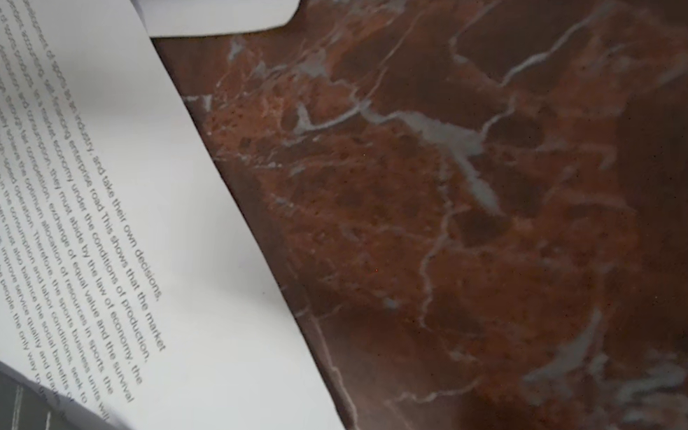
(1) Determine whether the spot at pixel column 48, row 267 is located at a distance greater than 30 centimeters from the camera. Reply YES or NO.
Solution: NO
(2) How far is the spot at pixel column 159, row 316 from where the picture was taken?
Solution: ~13.5 centimeters
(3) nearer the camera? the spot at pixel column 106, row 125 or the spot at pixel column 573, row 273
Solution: the spot at pixel column 573, row 273
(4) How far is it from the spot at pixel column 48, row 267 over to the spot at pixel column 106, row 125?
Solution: ~5.2 centimeters
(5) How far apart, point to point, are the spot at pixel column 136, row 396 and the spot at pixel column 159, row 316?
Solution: ~2.5 centimeters
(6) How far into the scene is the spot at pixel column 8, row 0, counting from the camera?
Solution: ~15.0 centimeters
